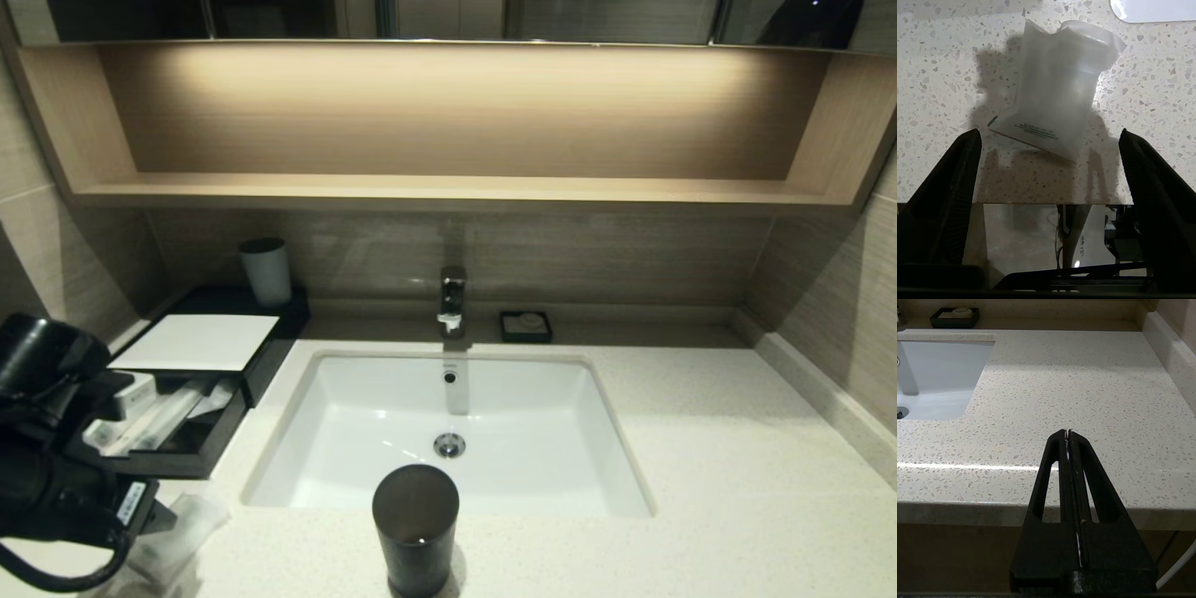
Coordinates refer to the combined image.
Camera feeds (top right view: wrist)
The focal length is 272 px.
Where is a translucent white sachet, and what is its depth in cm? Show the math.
Location: (1057, 92)
Endpoints: (1032, 146), (1081, 21)
Apparent span = sqrt((1081 - 1032)^2 + (146 - 21)^2) = 134 px
Real span: about 8.3 cm
Depth = focal length * real span / apparent span = 272 * 8.3 / 134 = 16.8 cm
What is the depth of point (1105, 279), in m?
0.316
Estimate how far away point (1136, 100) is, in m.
0.187
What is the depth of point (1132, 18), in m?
0.174
